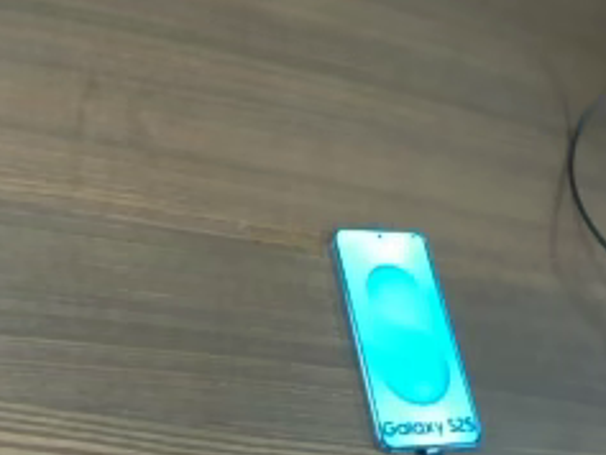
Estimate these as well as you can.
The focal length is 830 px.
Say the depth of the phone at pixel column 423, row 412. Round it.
around 19 inches
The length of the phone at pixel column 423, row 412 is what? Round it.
around 6 inches
